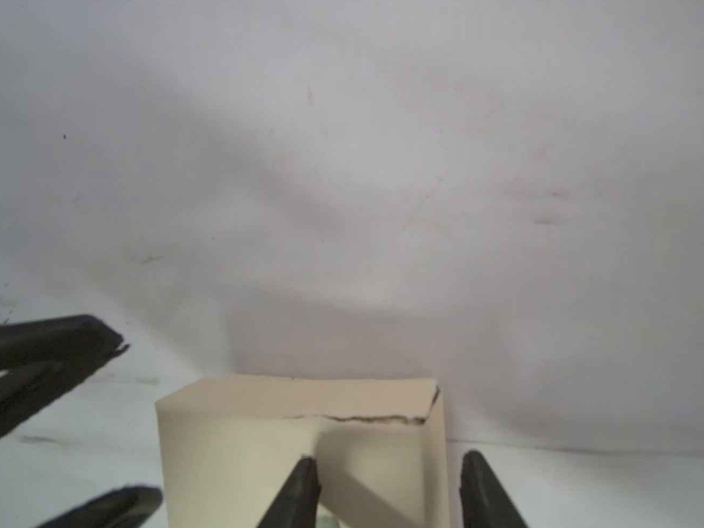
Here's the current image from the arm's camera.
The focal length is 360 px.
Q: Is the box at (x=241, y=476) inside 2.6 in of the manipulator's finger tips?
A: Yes
